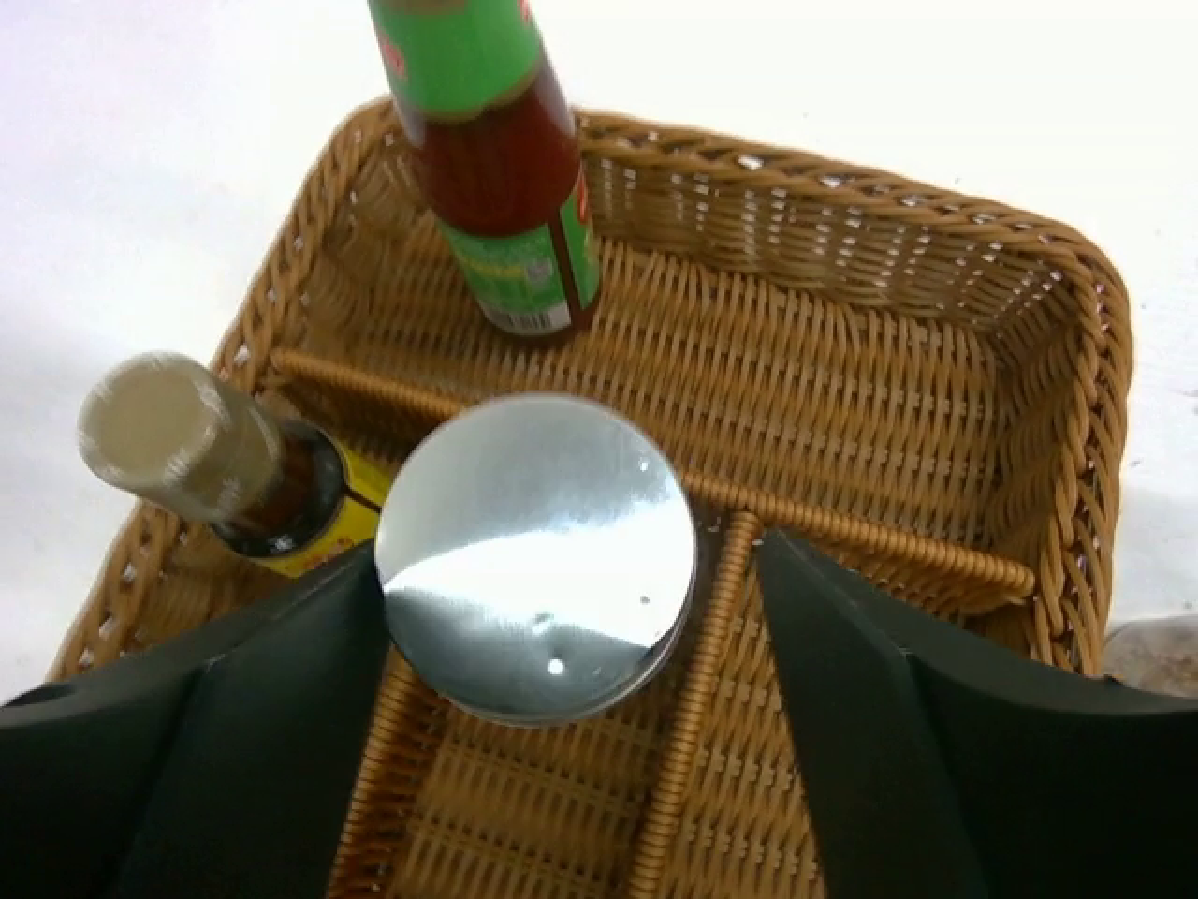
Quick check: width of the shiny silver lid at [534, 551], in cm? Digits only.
5.5

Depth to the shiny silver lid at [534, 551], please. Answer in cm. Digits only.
12.8

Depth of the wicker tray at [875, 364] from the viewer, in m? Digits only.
0.293

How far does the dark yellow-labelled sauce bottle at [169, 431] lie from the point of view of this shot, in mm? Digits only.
139

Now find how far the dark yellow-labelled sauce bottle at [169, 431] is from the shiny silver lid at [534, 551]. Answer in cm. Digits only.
7.5

